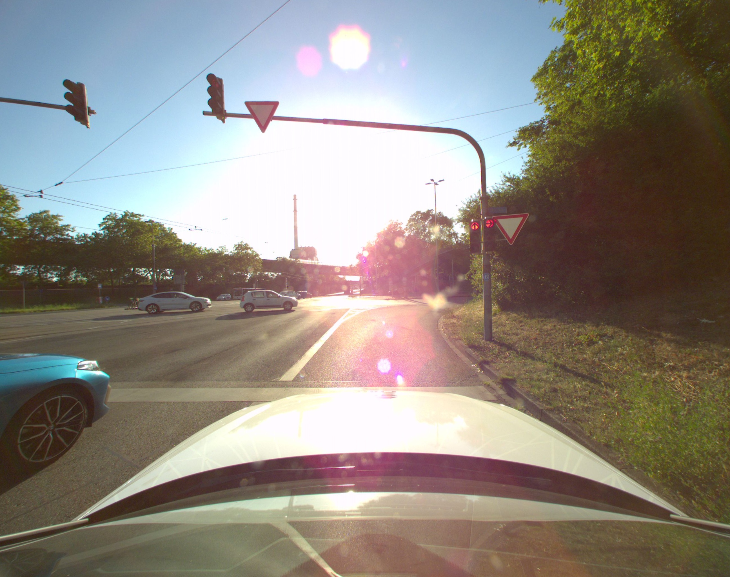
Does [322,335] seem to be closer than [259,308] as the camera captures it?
Yes

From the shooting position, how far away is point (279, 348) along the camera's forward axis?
7.01 metres

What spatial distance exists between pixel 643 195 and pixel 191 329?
48.8 feet

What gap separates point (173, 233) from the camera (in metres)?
68.7

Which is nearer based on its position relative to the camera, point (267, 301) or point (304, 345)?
point (304, 345)

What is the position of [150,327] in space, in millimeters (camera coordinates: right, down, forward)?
(-9572, 1753, 11926)

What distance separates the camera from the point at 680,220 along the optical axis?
5804mm

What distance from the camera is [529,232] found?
28.0ft

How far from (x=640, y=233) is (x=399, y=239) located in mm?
70355

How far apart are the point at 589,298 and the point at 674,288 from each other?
1482mm

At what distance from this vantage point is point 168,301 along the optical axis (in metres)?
20.5

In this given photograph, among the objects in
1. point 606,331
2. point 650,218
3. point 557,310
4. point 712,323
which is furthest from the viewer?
point 557,310

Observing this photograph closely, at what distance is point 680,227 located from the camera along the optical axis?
19.4 ft

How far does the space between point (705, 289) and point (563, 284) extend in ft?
7.91

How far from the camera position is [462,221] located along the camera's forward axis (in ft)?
35.8

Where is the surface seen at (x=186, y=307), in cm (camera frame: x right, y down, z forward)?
(-1408, 157, 2095)

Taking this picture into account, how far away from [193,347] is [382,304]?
16685 millimetres

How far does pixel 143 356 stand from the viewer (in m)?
6.36

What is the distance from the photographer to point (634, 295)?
632 cm

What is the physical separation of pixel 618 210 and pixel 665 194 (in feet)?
2.93

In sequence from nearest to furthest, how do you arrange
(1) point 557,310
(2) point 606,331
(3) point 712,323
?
1. (3) point 712,323
2. (2) point 606,331
3. (1) point 557,310

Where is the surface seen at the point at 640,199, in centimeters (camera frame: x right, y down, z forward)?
(644, -205, 650)

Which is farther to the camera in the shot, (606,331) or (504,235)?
(504,235)
